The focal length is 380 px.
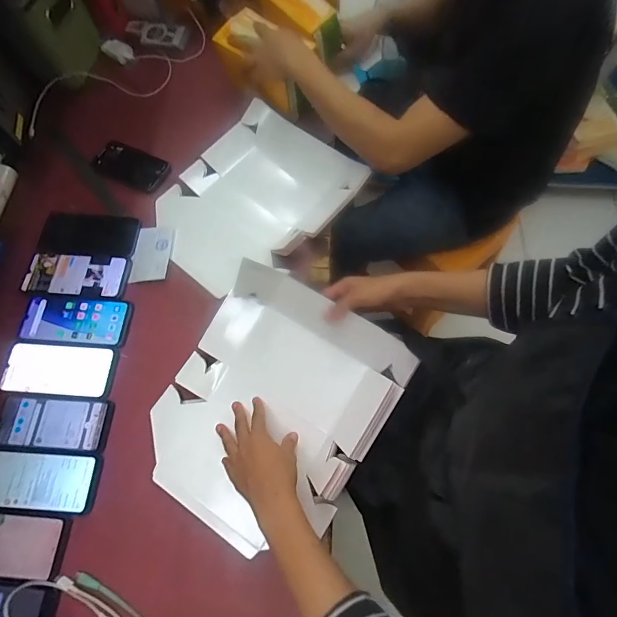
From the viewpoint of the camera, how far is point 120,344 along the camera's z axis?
1.964 ft

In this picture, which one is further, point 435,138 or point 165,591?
point 435,138

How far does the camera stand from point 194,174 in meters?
0.717

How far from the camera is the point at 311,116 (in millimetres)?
751

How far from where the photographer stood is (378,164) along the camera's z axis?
2.068ft

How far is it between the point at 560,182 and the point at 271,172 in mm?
1320

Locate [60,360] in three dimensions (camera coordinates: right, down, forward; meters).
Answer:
(-0.387, 0.082, 0.592)

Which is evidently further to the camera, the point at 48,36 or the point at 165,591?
the point at 48,36

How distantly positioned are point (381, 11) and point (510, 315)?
24.47 inches

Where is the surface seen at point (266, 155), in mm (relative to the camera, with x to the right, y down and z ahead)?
(-80, -294, 728)

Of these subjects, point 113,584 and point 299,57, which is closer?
point 113,584

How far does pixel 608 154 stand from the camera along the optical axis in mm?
1433

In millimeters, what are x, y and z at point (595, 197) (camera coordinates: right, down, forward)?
(1109, -429, 1471)

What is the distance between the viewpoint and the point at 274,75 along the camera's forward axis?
2.145ft

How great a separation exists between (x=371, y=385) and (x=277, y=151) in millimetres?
469

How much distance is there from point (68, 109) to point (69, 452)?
749mm

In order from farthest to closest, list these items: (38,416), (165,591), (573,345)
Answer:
1. (38,416)
2. (165,591)
3. (573,345)

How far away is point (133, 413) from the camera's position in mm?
566

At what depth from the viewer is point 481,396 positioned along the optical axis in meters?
0.272

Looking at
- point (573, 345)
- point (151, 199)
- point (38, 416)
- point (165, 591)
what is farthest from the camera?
point (151, 199)

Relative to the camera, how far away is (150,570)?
1.627ft

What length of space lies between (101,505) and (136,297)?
0.306 meters

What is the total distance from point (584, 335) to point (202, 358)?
18.96 inches
